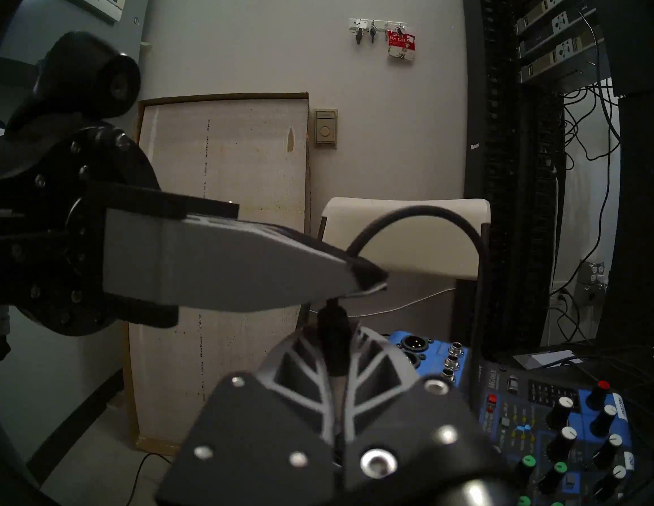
### Work out how far the mixer at column 543, row 420 is from point column 202, row 174.
A. 0.993 meters
B. 1.614 meters
A

### Which is farther out, point column 284, row 406 or the mixer at column 543, row 420?
A. point column 284, row 406
B. the mixer at column 543, row 420
B

### Which sits further from the lens, point column 202, row 174 or point column 395, row 291?
A. point column 395, row 291
B. point column 202, row 174
A

### i need the depth for point column 593, row 312
A. 2.307 meters
B. 1.070 meters
B

